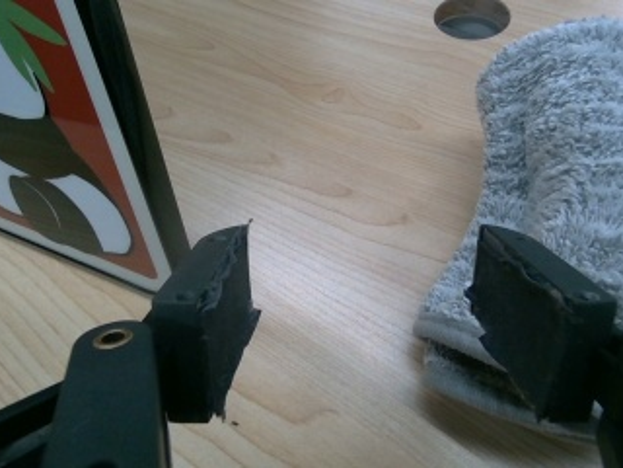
Question: Is the folded grey towel at x=579, y=166 or the spot at x=372, y=429 the nearer one?
Answer: folded grey towel at x=579, y=166

Question: I need to know which is nearer the camera, the spot at x=513, y=123 or the spot at x=427, y=47.
Answer: spot at x=513, y=123

Question: If you measured from the camera, would the spot at x=104, y=158 or the spot at x=485, y=182 be closer?
Answer: spot at x=104, y=158

Question: what depth is the spot at x=88, y=67 at
[mm]
Answer: 132

Question: What is the distance between the camera and the spot at x=145, y=367 (mm)?
Answer: 62

Question: The spot at x=145, y=367 from the spot at x=485, y=182, distance (mm)?
Answer: 161

